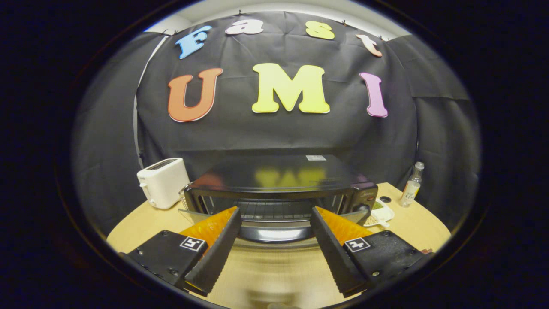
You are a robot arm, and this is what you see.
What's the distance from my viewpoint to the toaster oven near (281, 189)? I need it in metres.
0.201 m.
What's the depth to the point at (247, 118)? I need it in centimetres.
55.9 cm.
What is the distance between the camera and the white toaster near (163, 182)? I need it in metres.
0.332 m.
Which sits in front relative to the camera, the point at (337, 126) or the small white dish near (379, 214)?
The small white dish near (379, 214).
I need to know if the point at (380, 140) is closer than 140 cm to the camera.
Yes.
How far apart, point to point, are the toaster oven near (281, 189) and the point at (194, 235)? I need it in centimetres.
14.5 cm.
